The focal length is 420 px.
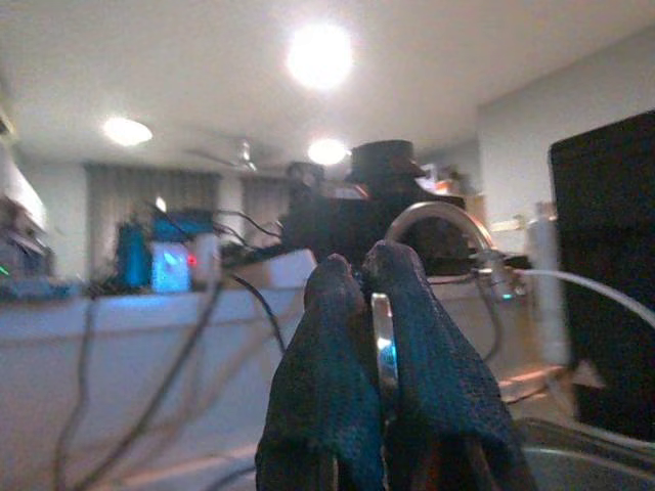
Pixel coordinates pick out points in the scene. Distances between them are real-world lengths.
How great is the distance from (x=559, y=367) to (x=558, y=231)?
22.7cm

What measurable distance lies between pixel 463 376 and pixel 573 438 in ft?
2.244

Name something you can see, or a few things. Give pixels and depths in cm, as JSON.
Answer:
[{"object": "thin shiny utensil", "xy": [384, 343], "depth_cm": 6.8}]

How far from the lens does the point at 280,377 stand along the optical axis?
64mm

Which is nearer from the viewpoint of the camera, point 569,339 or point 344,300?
point 344,300

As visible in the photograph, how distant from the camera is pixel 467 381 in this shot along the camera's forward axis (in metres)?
0.061

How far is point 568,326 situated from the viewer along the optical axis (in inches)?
25.97

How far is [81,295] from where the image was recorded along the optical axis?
41.3 cm

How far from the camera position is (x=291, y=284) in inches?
19.74

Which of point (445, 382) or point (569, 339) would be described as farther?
point (569, 339)

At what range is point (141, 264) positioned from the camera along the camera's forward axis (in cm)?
50.4

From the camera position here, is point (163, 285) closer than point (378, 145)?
Yes

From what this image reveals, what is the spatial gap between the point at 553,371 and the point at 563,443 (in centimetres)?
14.0

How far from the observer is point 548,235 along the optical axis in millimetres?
685

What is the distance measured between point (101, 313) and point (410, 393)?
43.7cm

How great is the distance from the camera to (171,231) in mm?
520

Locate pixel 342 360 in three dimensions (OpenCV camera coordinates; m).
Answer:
(0.002, 0.017, 0.064)

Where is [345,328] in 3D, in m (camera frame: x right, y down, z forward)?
(0.003, 0.013, 0.069)
